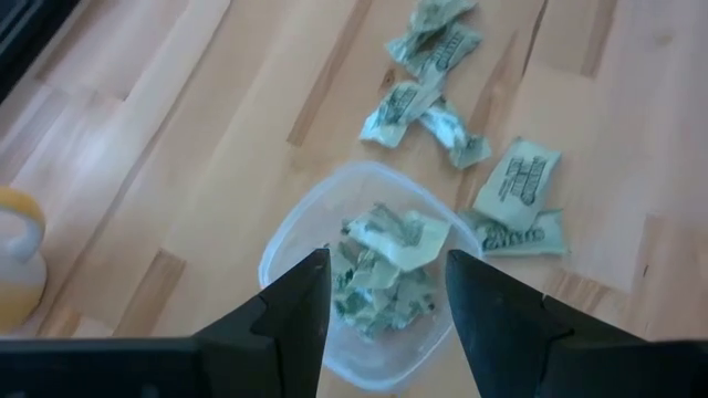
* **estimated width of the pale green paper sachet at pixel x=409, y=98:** 2.3cm
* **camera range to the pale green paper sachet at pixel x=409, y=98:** 22.2cm
